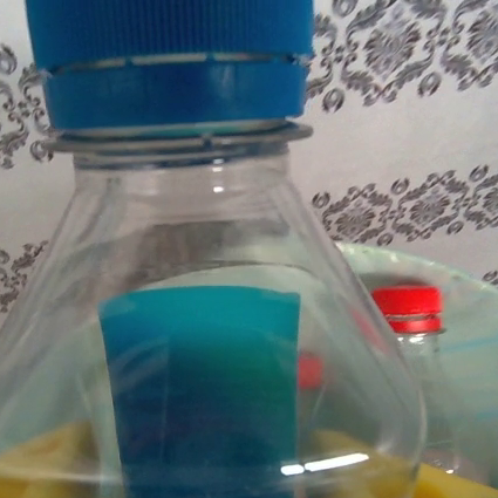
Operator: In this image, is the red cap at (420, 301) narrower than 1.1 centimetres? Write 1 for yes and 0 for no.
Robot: 0
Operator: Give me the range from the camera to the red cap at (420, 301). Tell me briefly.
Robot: Roughly 19.9 centimetres.
